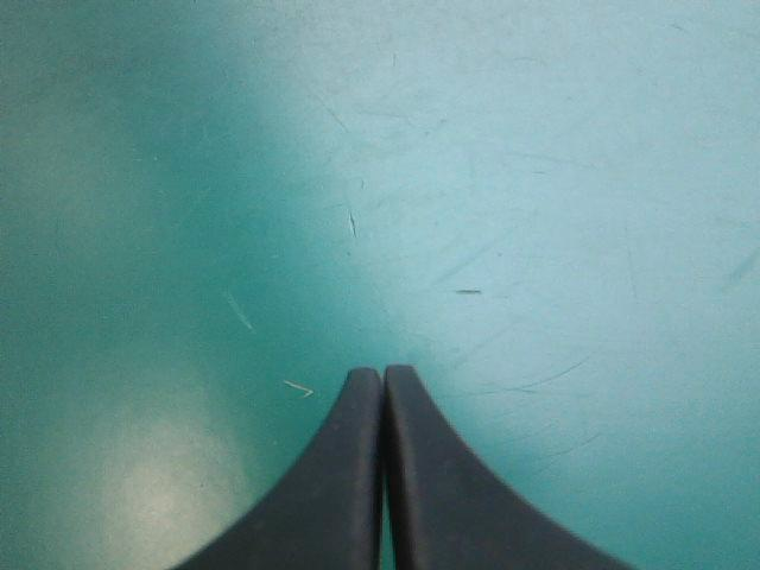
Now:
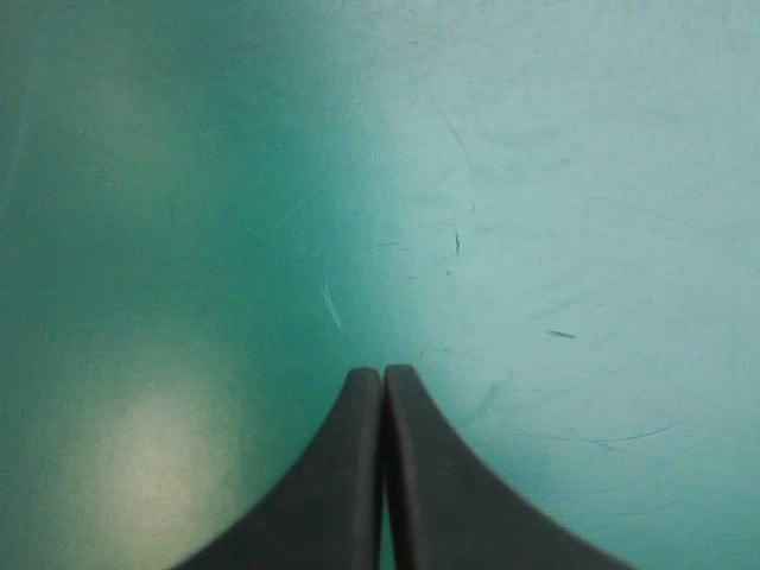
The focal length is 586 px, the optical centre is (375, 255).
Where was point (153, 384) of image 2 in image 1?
[71, 424]
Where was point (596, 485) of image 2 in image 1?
[524, 430]
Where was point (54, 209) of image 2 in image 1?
out of view
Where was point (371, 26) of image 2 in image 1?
[227, 20]
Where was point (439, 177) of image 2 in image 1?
[324, 160]
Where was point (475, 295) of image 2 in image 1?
[379, 270]
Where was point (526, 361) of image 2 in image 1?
[439, 325]
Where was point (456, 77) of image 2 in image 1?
[323, 57]
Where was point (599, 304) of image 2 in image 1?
[499, 255]
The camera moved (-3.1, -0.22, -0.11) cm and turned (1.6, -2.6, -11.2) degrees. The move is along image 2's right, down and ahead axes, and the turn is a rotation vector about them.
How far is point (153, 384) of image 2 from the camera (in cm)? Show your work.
In image 1: (71, 424)
Lens distortion: small
With the camera's turn undone = (71, 424) rotated by (-1.6, 2.6, 11.2) degrees = (74, 379)
Disparity in x = 74 - 153 = -79 px
Pixels from centre = 74 - 375 = -301 px
Depth = (focal length * move right - pixels from centre * move ahead) / disparity = (586 * (-3.1) - (-301) * (-0.11)) / (-79) = (-1816.6 - 33.11) / (-79) = -1849.71 / (-79) = 23.4 cm
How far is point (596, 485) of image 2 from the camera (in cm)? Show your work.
In image 1: (524, 430)
Lens distortion: small
With the camera's turn undone = (524, 430) rotated by (-1.6, 2.6, 11.2) degrees = (515, 479)
Disparity in x = 515 - 596 = -81 px
Pixels from centre = 515 - 375 = 140 px
Depth = (focal length * move right - pixels from centre * move ahead) / disparity = (586 * (-3.1) - 140 * (-0.11)) / (-81) = (-1816.6 - (-15.4)) / (-81) = -1801.2 / (-81) = 22.2 cm
